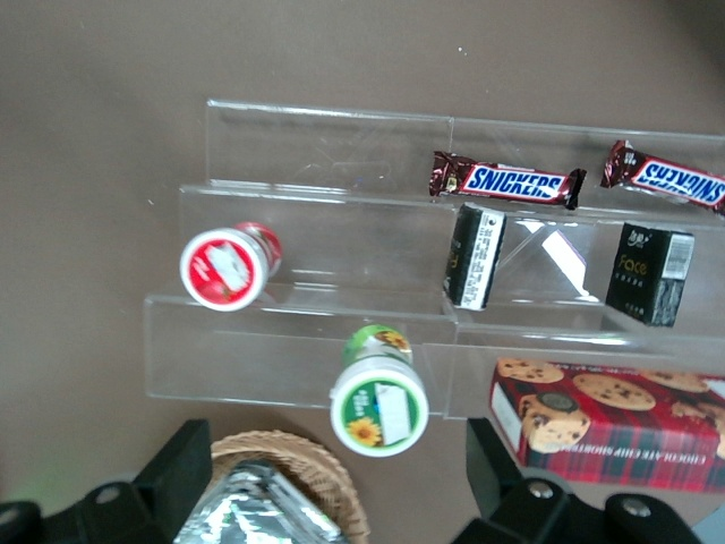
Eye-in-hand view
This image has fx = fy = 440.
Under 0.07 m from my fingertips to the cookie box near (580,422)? nope
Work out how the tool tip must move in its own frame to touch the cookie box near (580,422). right by 0.130 m; down by 0.043 m; forward by 0.088 m
